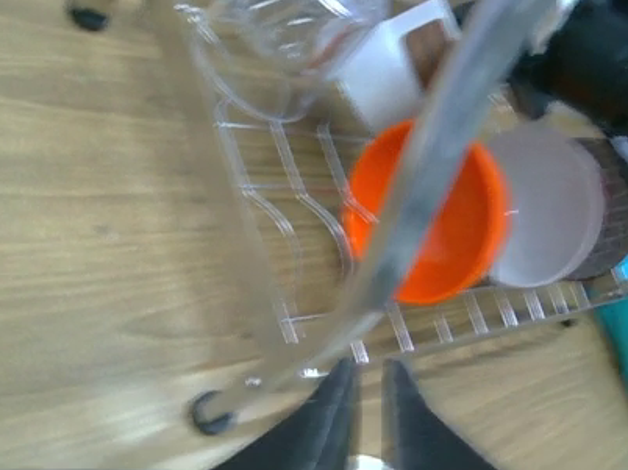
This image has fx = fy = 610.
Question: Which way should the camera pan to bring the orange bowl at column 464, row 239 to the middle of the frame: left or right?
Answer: Right

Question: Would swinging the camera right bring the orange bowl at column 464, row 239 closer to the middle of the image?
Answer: Yes

